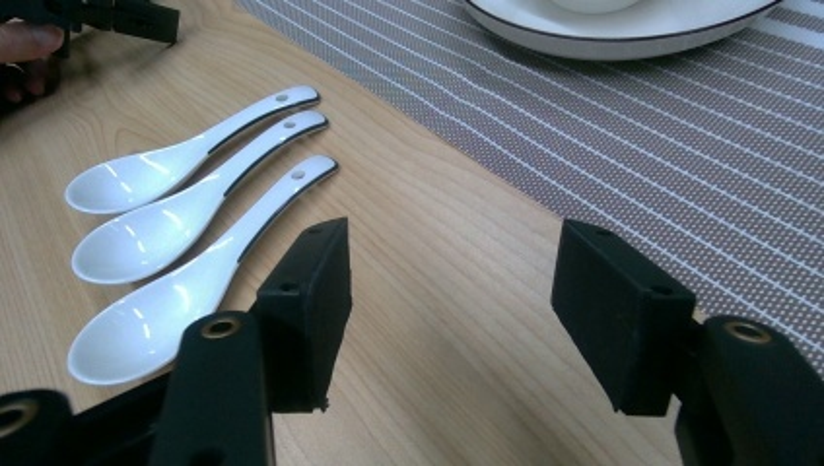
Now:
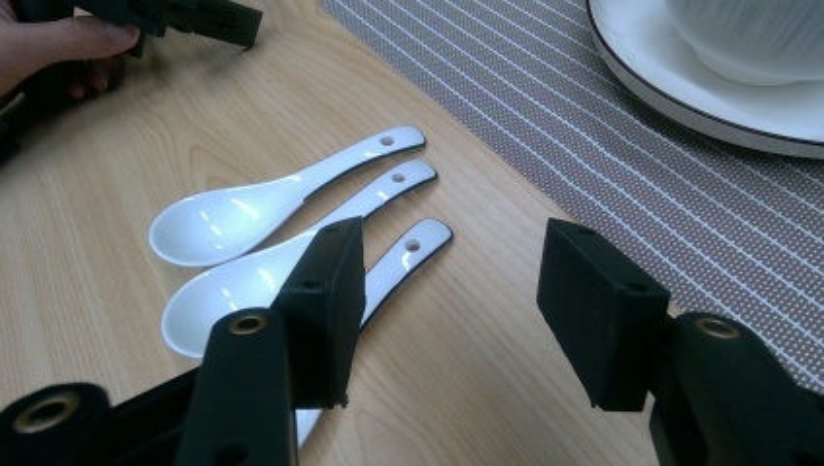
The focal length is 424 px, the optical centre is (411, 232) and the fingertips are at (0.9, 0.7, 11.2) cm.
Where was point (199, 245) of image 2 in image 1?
[111, 199]
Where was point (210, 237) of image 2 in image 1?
[122, 194]
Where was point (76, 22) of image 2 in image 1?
[4, 28]
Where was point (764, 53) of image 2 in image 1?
out of view
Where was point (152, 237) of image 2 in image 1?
[68, 194]
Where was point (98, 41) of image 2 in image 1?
[26, 45]
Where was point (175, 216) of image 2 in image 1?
[92, 177]
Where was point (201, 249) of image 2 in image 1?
[113, 202]
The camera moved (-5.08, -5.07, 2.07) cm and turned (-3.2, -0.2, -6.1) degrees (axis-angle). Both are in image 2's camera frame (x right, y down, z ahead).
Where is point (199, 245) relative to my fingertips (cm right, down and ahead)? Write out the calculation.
In image 1: (111, 199)
Lens distortion: small
Corrected for the turn = (111, 199) rotated by (3.2, 0.2, 6.1) degrees = (117, 143)
Parallax in y = 143 − 245 = -102 px
Pixels from centre = 143 − 232 = -89 px
Depth = (focal length × move down − pixels from centre × move ahead) / parallax = (424 × (-5.07) − (-89) × 2.07) / (-102) = (-2149.68 − (-184.23)) / (-102) = -1965.45 / (-102) = 19.3 cm
Right of the camera = (x − centre x) × depth / focal length = (199 − 411) × 19.3 / 424 = -9.7 cm
Down from the camera = (y − centre y) × depth / focal length = (245 − 232) × 19.3 / 424 = 0.6 cm
Offset = (right, down, depth) − fingertips = (-9.7, 0.6, 19.3) − (0.9, 0.7, 11.2) = (-10.6, -0.1, 8.1) cm
Would closing now pinch that exact spot? no
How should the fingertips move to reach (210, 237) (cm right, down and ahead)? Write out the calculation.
In image 1: (122, 194)
Lens distortion: small
Corrected for the turn = (122, 194) rotated by (3.2, 0.2, 6.1) degrees = (129, 139)
Parallax in y = 139 − 237 = -98 px
Pixels from centre = 139 − 232 = -93 px
Depth = (focal length × move down − pixels from centre × move ahead) / parallax = (424 × (-5.07) − (-93) × 2.07) / (-98) = (-2149.68 − (-192.51)) / (-98) = -1957.17 / (-98) = 20.0 cm
Right of the camera = (x − centre x) × depth / focal length = (210 − 411) × 20.0 / 424 = -9.5 cm
Down from the camera = (y − centre y) × depth / focal length = (237 − 232) × 20.0 / 424 = 0.2 cm
Offset = (right, down, depth) − fingertips = (-9.5, 0.2, 20.0) − (0.9, 0.7, 11.2) = (-10.4, -0.5, 8.8) cm
Would closing now pinch that exact spot? no
